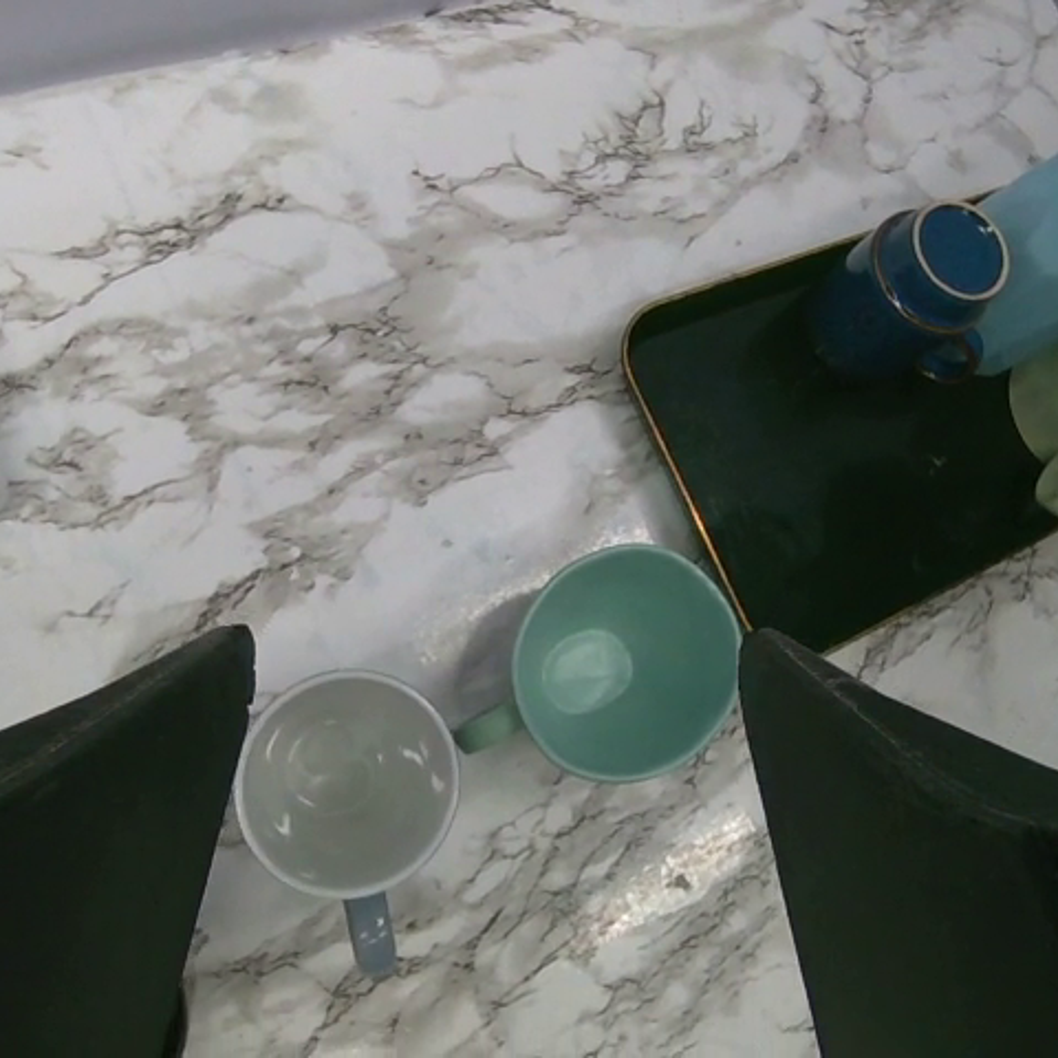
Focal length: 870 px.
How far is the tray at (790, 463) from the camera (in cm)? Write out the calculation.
Actual span ≈ 18.5 cm
Edge pixels: (766, 269), (918, 605)
Apparent span = √((918 - 766)² + (605 - 269)²) = 369 px
Distance = focal length × actual span / apparent span = 870 × 18.5 / 369 = 43.6 cm
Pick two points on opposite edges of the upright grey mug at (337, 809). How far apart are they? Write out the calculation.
Actual span ≈ 6.7 cm
Edge pixels: (305, 890), (389, 679)
Apparent span = √((389 - 305)² + (890 - 679)²) = 227 px
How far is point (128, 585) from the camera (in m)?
0.343
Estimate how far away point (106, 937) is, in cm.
9.9
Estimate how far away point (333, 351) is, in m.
0.385
